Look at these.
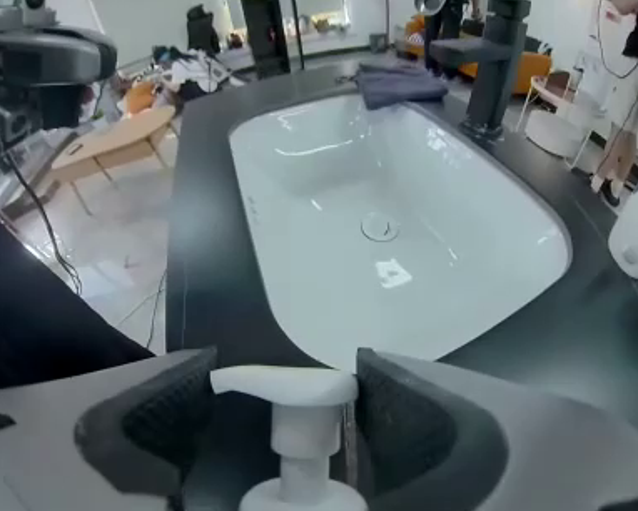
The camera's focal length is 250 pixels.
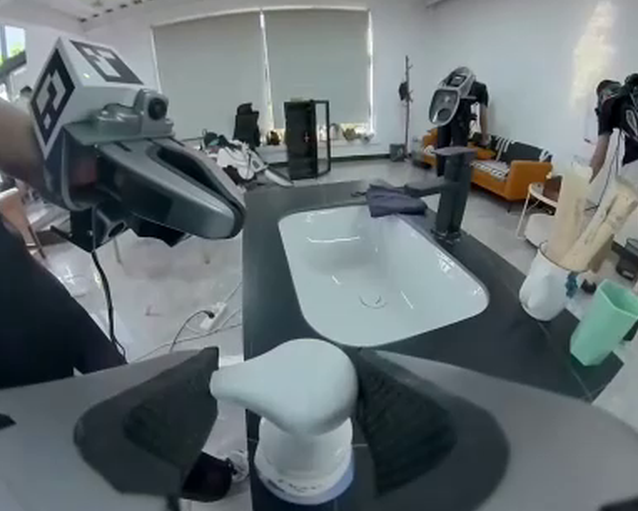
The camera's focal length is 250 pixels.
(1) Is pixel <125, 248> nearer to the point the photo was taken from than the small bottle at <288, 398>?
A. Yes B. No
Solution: B.
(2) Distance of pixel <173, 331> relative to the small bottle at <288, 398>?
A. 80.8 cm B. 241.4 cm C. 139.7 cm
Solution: C.
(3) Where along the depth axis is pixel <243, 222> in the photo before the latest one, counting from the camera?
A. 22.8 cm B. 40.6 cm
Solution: A.
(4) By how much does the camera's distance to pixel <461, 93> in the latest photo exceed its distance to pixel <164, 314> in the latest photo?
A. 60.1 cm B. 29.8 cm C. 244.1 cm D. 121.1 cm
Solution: D.
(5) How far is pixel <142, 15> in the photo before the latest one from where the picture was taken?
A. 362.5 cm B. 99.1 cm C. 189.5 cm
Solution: C.
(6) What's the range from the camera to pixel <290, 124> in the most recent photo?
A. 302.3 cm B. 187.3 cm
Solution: A.
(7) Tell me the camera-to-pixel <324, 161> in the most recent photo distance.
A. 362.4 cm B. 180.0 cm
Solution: A.
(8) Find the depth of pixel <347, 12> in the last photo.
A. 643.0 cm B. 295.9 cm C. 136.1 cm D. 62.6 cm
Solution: B.
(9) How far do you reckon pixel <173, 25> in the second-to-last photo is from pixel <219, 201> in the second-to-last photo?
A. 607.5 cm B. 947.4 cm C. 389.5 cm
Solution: C.
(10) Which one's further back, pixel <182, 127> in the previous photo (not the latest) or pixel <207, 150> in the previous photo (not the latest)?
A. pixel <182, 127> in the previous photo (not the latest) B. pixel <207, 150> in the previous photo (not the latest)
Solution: A.
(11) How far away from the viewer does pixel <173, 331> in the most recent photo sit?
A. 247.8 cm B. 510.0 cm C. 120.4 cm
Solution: C.
